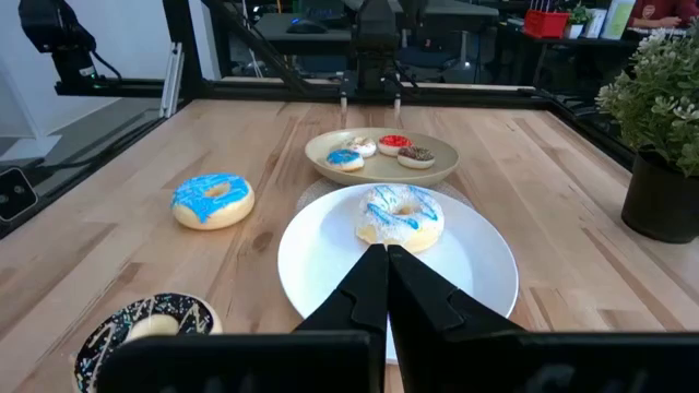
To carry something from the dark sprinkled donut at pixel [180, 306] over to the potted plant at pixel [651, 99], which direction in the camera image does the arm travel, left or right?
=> right
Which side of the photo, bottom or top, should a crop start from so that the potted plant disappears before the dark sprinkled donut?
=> top
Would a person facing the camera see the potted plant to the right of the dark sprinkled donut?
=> no
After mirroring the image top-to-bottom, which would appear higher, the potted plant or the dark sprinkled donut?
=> the dark sprinkled donut
